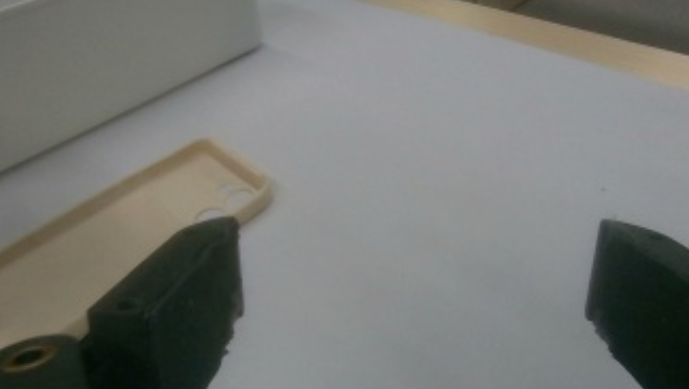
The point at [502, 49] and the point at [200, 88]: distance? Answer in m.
about 0.249 metres
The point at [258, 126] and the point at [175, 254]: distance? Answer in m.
about 0.265 metres
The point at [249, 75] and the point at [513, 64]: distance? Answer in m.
about 0.213 metres
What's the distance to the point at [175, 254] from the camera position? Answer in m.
about 0.080 metres
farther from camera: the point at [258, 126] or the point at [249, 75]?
the point at [249, 75]
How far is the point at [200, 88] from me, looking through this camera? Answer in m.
about 0.385 metres
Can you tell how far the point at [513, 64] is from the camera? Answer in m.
about 0.357 metres
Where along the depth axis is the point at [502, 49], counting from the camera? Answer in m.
about 0.378 metres
